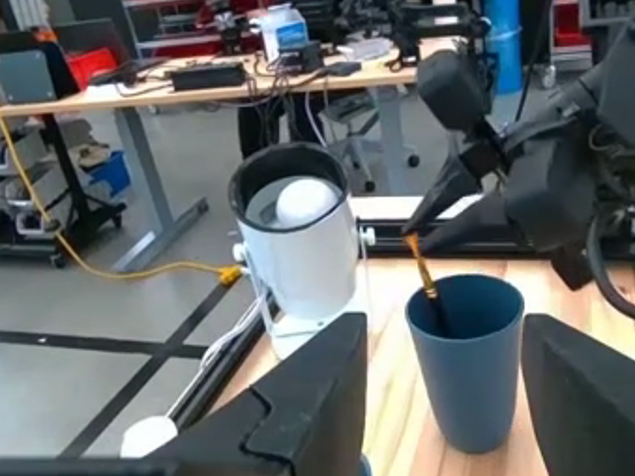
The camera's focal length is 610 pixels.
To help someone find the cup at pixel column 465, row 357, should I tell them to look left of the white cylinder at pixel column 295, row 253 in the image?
no
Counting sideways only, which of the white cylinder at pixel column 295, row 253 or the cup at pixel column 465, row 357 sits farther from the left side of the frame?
the cup
